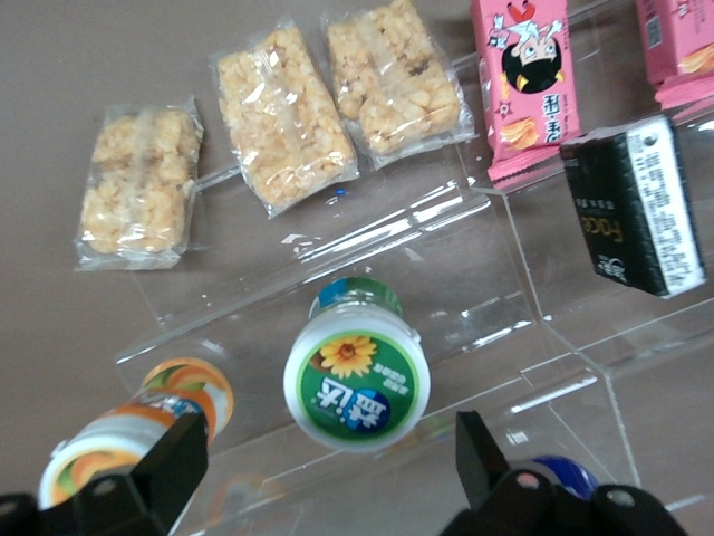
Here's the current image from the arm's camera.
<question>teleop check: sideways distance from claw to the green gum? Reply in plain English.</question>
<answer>With respect to the gripper tips, the lateral displacement of the green gum is 0.3 inches to the right.</answer>
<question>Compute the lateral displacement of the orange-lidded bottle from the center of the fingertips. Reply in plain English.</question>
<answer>The left/right gap between the gripper fingers and the orange-lidded bottle measures 3.0 inches to the left.</answer>
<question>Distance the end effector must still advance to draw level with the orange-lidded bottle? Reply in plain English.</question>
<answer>Moving straight along its axis, the tool tip reaches the level of the orange-lidded bottle after 0.4 inches.</answer>
